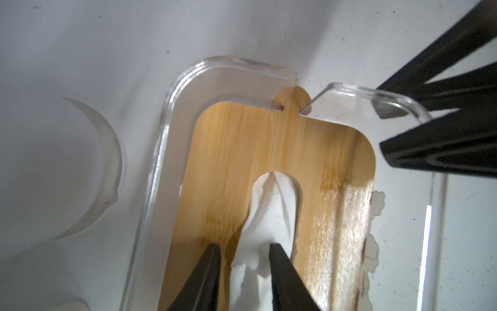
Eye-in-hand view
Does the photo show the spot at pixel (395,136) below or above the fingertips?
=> above
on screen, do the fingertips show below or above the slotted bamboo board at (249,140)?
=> below
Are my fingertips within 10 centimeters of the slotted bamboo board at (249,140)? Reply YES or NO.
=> YES
